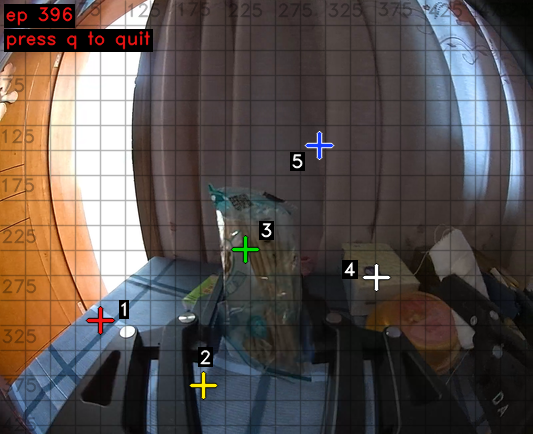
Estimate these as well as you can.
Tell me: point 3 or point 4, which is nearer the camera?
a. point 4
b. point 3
b.
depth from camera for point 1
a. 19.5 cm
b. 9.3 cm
a.
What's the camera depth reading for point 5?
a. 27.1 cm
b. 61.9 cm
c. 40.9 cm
a.
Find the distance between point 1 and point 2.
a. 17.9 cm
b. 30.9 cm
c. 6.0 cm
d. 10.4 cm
a.
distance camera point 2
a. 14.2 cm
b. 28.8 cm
a.
